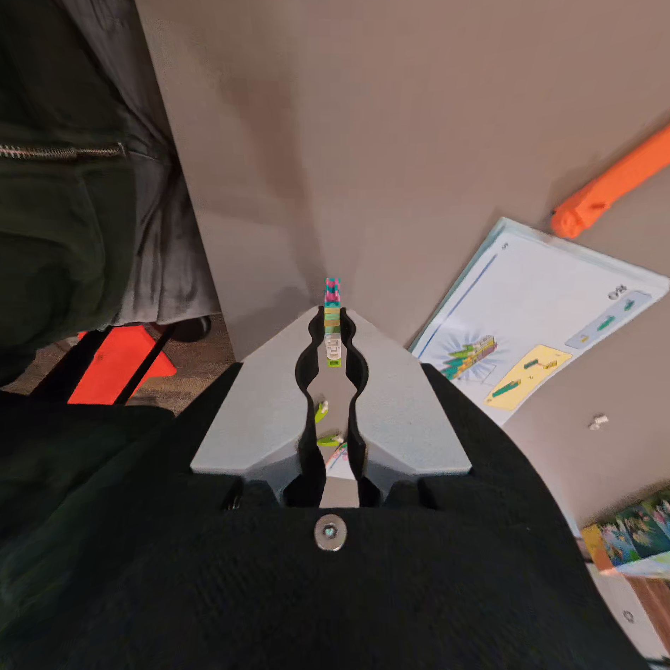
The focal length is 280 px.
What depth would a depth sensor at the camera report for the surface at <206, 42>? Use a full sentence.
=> The depth at the surface at <206, 42> is 121 mm.
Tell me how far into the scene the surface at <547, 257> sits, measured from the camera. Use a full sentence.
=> The surface at <547, 257> appears at a camera distance of 174 mm.
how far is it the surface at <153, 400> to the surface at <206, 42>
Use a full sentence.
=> The surface at <153, 400> and the surface at <206, 42> are 1751 mm apart.
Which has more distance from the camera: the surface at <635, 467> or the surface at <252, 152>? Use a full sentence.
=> For the surface at <252, 152> versus the surface at <635, 467>, the deeper object is the surface at <635, 467>.
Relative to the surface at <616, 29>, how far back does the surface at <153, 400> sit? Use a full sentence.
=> The camera's distance to the surface at <153, 400> is greater than its distance to the surface at <616, 29> by 1413 mm.
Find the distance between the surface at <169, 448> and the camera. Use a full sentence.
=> In this image, the depth of the surface at <169, 448> is roughly 69 mm.
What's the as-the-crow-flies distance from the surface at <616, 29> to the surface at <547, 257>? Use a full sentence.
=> distance from the surface at <616, 29> to the surface at <547, 257> is roughly 97 mm
